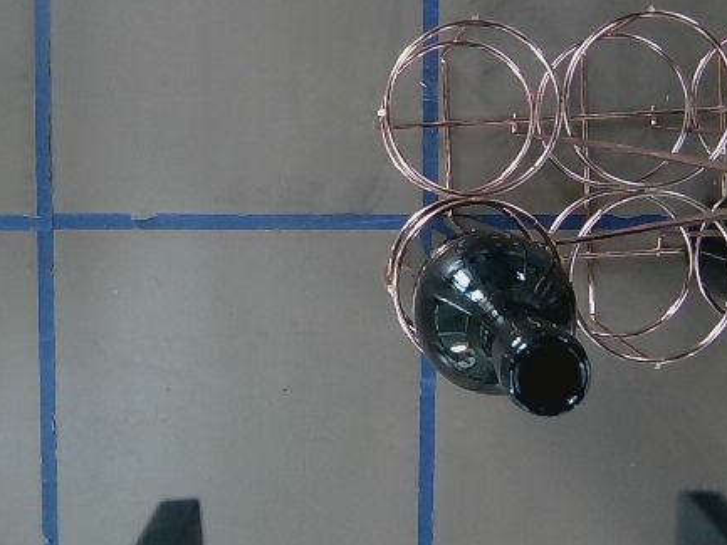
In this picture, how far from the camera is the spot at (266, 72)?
approximately 482 millimeters

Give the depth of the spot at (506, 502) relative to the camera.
approximately 516 millimeters

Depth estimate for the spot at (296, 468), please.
approximately 514 millimeters

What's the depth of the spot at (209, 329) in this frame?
approximately 503 millimeters

